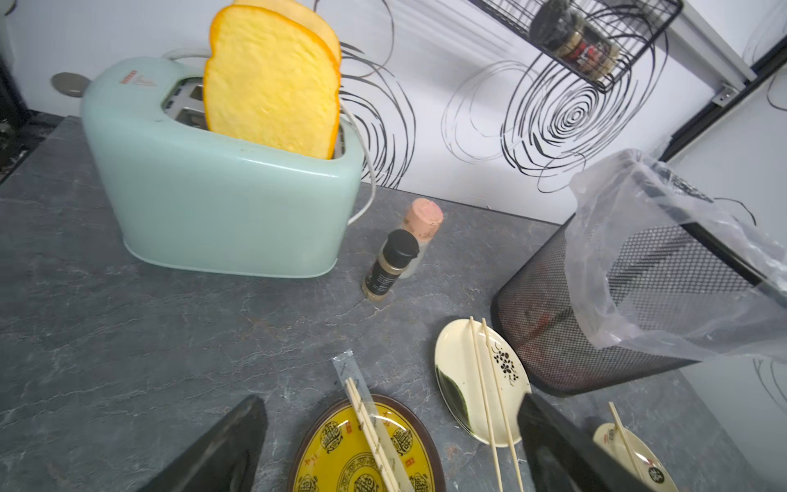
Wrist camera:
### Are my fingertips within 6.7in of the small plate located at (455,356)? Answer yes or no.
No.

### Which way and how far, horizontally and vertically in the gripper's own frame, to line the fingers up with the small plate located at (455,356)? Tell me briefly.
Move the gripper 8.9cm to the right and 20.8cm down.

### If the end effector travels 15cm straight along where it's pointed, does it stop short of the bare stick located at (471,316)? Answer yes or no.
Yes.

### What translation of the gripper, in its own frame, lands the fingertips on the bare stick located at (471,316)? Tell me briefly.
You'd move 12.2cm to the right, 18.5cm down and 26.4cm forward.

